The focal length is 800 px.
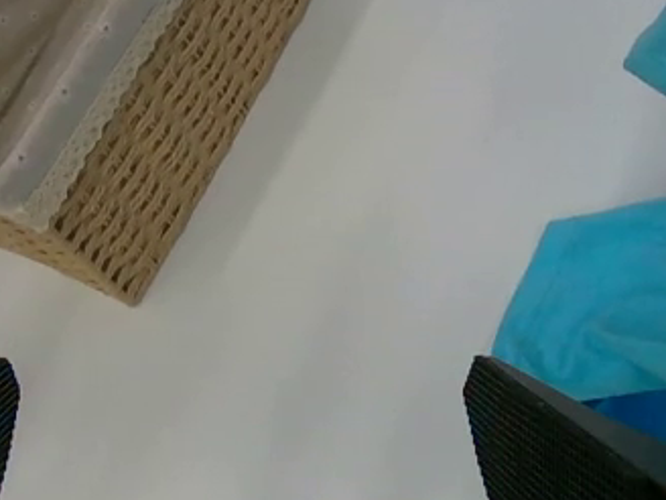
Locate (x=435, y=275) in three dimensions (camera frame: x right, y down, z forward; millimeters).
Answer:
(66, 17, 535)

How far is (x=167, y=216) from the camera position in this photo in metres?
0.59

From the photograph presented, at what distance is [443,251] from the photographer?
54.2 centimetres

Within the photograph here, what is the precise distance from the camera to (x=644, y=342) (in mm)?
442

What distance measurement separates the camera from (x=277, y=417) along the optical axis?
0.52m

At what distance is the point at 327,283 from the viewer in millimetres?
555

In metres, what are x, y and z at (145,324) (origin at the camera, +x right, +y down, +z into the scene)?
(-0.140, 0.055, 0.581)

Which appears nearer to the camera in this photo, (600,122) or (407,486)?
(407,486)

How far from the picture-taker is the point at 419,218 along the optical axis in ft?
1.83

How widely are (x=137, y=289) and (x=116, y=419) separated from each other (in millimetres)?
98

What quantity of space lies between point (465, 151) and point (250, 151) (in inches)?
6.55

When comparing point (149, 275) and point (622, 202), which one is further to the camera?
point (149, 275)

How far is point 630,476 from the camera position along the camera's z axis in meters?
0.09

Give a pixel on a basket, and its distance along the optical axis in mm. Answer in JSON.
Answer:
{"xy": [195, 84], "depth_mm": 568}

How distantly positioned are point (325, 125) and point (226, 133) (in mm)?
78

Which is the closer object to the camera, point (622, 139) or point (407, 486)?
point (407, 486)

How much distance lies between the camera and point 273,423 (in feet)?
1.70

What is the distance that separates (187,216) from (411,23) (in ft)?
0.76
